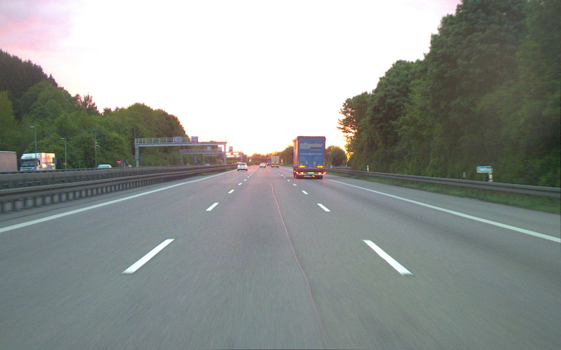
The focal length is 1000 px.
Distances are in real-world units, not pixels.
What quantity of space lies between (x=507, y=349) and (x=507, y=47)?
5386cm

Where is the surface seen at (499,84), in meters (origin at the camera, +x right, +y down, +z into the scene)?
(14.60, -5.73, 66.21)

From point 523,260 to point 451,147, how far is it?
60.6 m

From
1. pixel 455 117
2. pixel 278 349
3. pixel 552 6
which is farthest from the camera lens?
pixel 455 117

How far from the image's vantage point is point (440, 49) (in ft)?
208

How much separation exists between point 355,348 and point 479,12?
2238 inches

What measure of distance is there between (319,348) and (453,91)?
56890mm

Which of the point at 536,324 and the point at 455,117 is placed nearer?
the point at 536,324

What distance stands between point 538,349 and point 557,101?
143 feet

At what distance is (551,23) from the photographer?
137 feet

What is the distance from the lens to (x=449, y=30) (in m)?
70.8

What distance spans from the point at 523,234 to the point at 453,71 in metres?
41.8

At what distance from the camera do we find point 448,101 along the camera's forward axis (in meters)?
67.0

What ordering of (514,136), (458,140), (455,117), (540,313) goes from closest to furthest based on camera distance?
(540,313) < (514,136) < (455,117) < (458,140)

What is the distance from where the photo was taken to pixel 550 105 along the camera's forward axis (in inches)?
1950

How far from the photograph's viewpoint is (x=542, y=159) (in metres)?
50.3

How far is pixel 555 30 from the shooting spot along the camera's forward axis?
4197 centimetres

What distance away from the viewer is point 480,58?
202 feet

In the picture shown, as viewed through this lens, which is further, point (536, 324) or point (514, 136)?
point (514, 136)

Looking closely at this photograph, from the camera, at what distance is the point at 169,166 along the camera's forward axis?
69.3 metres

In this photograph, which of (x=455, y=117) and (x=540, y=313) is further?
(x=455, y=117)

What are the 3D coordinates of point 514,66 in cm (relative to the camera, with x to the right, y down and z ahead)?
(1410, -623, 6001)

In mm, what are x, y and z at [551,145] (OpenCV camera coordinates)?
(13516, -1282, 49660)
